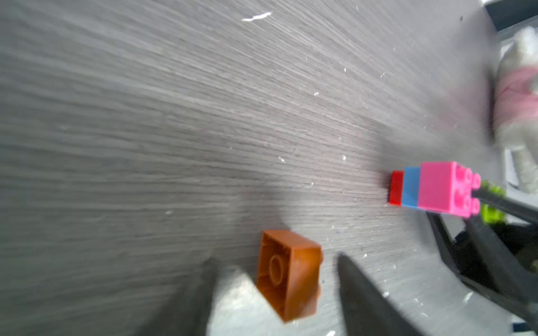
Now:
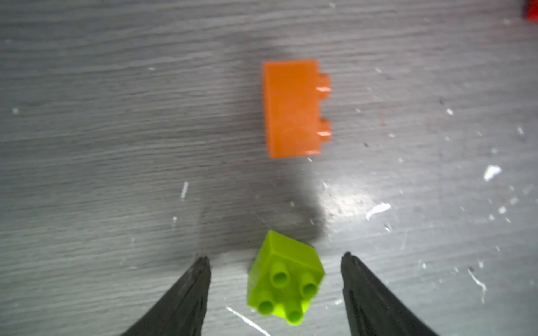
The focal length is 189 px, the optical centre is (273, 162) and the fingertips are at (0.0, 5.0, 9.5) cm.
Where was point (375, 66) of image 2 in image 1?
[331, 224]
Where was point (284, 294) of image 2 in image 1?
out of view
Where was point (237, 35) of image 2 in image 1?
[251, 193]
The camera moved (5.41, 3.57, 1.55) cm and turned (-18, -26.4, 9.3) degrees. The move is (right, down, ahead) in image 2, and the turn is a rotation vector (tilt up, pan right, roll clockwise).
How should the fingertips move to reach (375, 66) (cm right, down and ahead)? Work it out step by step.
In image 1: (331, 224)
Lens distortion: small, but non-square pixels can throw off triangulation
Depth: about 9.5 cm
Right of the camera: about 5.2 cm
Down from the camera: about -4.5 cm
From the fingertips = (right, down, depth) - fingertips = (5.2, -4.5, 9.5) - (0.0, 5.0, 9.5) = (5.2, -9.5, 0.0) cm
If I closed now, would that point be between the fingertips? no
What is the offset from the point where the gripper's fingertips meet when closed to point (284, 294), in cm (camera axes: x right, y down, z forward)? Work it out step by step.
In image 1: out of view, so can't triangulate
Depth: about 8.2 cm
Right of the camera: about 0.5 cm
Down from the camera: about 5.4 cm
From the fingertips = (right, down, depth) - fingertips = (0.5, 5.4, 8.2) - (0.0, 5.0, 9.5) = (0.5, 0.4, -1.3) cm
If I closed now, would that point be between the fingertips? yes
